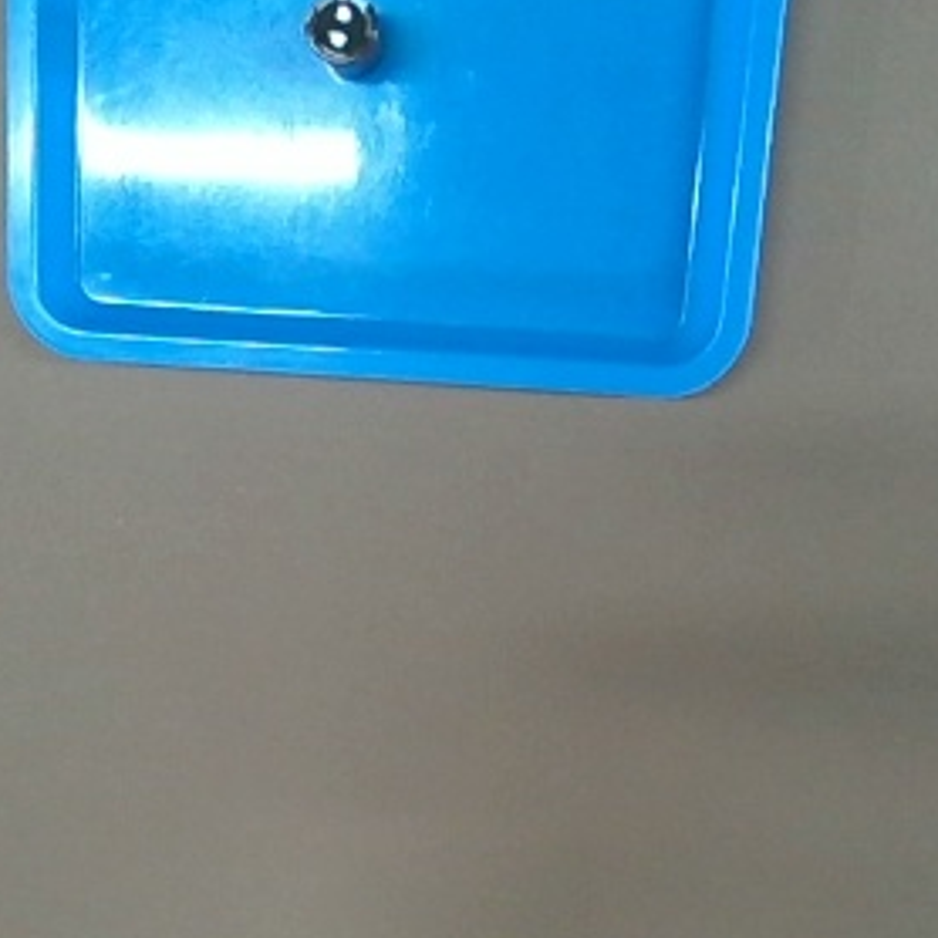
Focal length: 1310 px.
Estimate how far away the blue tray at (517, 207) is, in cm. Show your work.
Real span ~ 33.2 cm
Opposite edges: (11, 29), (775, 80)
Span in pixels = sqrt((775 - 11)**2 + (80 - 29)**2) = 766 px
Depth = focal length * real span / span in pixels = 1310 * 33.2 / 766 = 56.8 cm
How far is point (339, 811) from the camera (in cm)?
66.6
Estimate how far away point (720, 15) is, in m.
0.57
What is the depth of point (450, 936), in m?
0.68
